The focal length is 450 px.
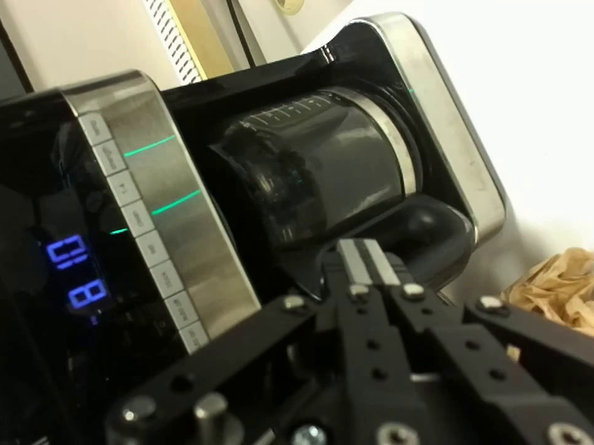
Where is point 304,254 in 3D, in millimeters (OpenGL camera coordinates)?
(4, -19, -265)

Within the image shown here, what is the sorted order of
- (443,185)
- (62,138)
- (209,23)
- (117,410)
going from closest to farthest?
(117,410)
(62,138)
(443,185)
(209,23)

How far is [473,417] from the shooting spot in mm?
87

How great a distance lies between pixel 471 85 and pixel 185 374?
0.313 m

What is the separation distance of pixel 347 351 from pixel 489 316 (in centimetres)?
4.5

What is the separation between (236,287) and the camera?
22.6 centimetres

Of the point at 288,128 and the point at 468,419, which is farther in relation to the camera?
the point at 288,128

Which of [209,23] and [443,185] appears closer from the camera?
[443,185]

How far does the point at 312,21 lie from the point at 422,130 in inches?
14.39

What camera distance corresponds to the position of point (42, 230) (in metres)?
0.195

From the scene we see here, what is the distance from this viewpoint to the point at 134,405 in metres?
0.084

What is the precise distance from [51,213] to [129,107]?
0.210 feet

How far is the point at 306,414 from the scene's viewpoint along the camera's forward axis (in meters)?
0.089

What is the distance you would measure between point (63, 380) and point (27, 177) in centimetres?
9.0

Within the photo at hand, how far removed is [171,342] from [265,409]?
110mm

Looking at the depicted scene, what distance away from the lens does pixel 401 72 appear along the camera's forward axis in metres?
0.326

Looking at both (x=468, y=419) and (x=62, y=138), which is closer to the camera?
(x=468, y=419)

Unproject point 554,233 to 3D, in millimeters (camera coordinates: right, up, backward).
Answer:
(182, -8, -329)

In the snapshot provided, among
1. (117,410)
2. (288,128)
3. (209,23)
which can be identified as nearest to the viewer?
(117,410)

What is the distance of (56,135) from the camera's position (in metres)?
0.205

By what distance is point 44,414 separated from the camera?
7.17 inches

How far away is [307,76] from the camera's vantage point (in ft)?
1.152

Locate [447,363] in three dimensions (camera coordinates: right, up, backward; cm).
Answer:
(3.2, -3.0, -9.9)
